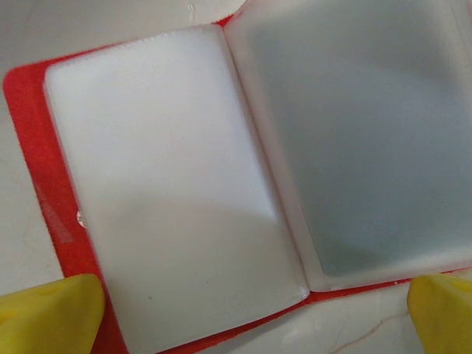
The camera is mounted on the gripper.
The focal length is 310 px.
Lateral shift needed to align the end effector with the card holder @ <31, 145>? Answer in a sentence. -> Lining my fingers up with the card holder @ <31, 145> takes a sideways move of 7.5 centimeters to the left.
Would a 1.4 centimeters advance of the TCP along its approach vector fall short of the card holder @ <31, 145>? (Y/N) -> Y
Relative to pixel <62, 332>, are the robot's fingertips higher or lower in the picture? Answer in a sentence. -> In the picture, the robot's fingertips appear higher than pixel <62, 332>.
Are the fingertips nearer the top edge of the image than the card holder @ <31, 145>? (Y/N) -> N.
